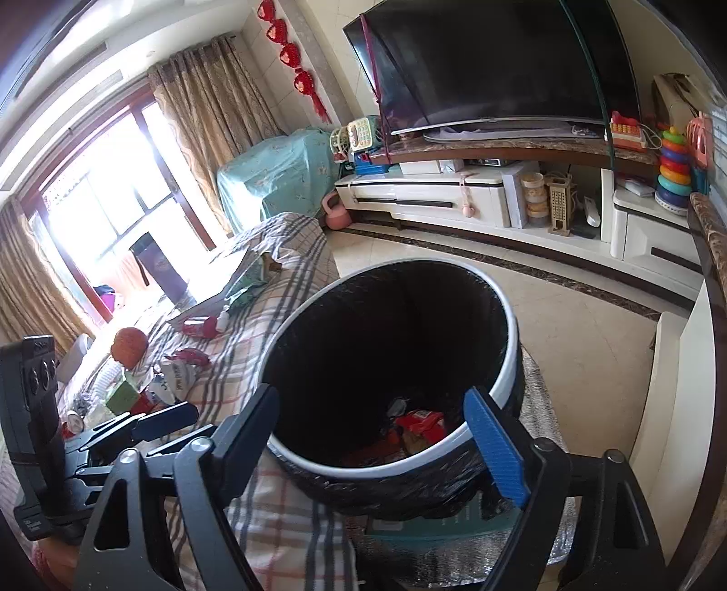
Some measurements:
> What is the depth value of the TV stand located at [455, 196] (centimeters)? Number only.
103.6
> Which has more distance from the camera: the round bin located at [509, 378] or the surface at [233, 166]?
surface at [233, 166]
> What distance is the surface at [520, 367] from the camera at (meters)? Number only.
0.152
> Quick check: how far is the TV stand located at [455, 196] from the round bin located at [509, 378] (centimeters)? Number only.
107.1
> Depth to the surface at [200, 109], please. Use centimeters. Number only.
164.8
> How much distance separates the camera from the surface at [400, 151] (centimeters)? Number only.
110.7
